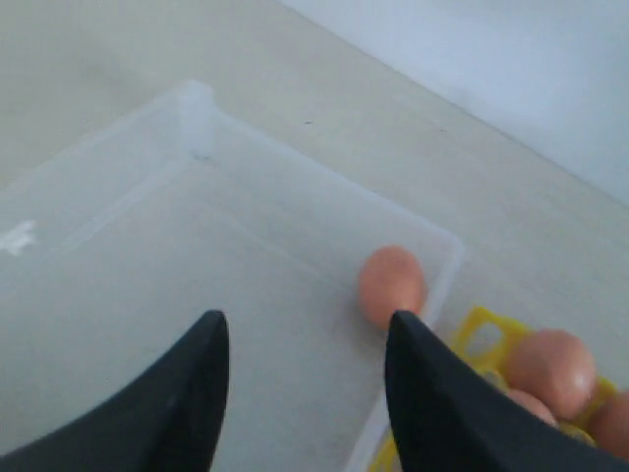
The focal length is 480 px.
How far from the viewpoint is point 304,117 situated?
0.49 metres

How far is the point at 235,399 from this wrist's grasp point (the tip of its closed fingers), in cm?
18.7

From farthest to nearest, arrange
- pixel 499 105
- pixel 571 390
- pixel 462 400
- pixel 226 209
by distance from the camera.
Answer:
1. pixel 499 105
2. pixel 226 209
3. pixel 571 390
4. pixel 462 400

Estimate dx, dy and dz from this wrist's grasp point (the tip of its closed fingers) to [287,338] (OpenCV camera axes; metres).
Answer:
(-0.016, 0.049, 0.197)

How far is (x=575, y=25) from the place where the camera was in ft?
1.37

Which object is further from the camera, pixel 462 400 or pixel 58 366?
pixel 58 366

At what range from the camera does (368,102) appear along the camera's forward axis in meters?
0.53

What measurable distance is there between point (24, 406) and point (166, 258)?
12.1cm

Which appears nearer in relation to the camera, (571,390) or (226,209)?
(571,390)

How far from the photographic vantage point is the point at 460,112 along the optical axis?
0.54m

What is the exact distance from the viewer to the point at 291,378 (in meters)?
0.30

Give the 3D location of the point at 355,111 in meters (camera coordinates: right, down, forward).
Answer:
(0.045, -0.110, 0.511)

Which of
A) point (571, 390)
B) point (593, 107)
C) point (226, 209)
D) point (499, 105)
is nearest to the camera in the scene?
point (571, 390)

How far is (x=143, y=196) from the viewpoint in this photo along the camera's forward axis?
1.260ft

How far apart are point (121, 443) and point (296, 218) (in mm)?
326

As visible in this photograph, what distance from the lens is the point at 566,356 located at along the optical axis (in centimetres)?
25.4

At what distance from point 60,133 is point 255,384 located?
286 millimetres

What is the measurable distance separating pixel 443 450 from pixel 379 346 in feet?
0.82

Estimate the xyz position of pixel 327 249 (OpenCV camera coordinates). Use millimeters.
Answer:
(11, 26, 373)

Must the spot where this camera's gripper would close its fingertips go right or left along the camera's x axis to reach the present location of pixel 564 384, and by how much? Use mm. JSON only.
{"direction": "right", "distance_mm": 129}

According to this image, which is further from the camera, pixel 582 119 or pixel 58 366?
pixel 582 119

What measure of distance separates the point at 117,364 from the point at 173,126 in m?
0.18

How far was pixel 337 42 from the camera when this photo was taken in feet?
2.02

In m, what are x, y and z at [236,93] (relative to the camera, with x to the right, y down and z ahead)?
(-0.080, -0.126, 0.504)

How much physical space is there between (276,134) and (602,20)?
29.2 centimetres

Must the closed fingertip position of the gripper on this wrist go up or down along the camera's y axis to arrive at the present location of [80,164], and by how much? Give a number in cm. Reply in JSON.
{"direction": "up", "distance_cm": 6.5}

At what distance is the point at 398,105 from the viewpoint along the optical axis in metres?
0.53
